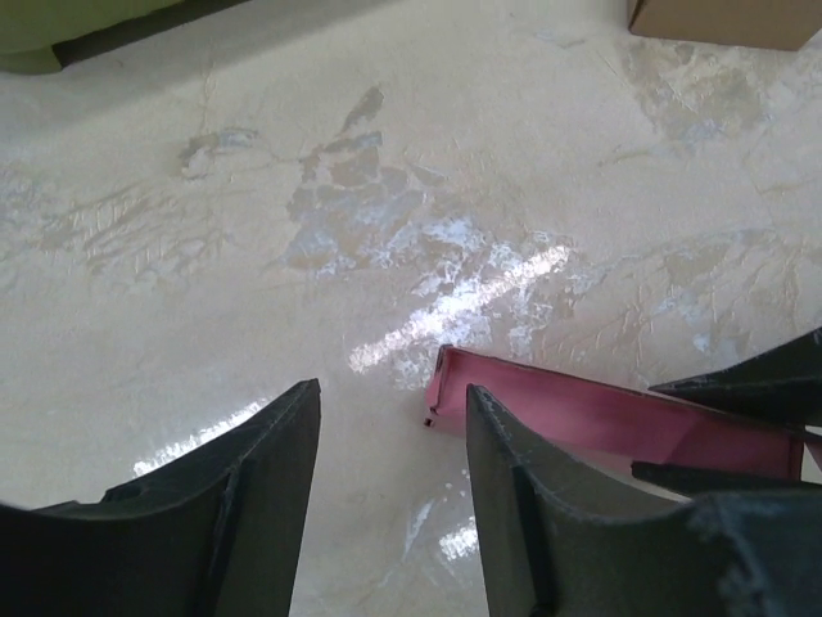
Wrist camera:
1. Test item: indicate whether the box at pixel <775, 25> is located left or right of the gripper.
That's right.
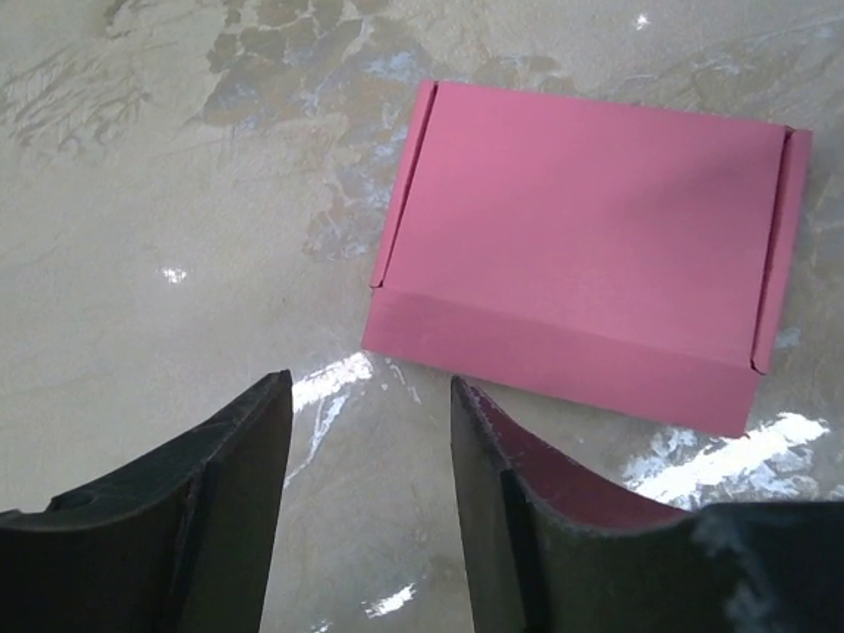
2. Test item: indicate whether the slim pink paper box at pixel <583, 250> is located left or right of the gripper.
That's right.
